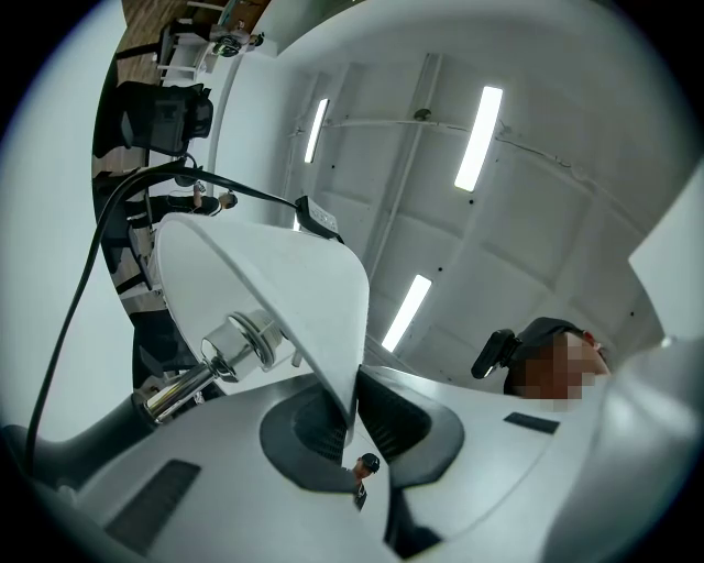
Q: How far is it from the surface at (x=458, y=235) over to the surface at (x=321, y=154)? (in cm)
A: 291
Q: Of the surface at (x=406, y=366) and the surface at (x=492, y=202), which lies nearer to the camera?
A: surface at (x=492, y=202)
Q: How far apart are the surface at (x=492, y=202) and the surface at (x=443, y=169) in real space, point to point? (in cm)
A: 82
Q: The surface at (x=354, y=212) and the surface at (x=458, y=235): which one is nearer to the camera?
A: surface at (x=458, y=235)
Q: Give me the range from the camera to the surface at (x=440, y=367). (in cm)
A: 263
Q: Work out how far the surface at (x=443, y=169) is from the camera's viewpoint. (in cm)
A: 194
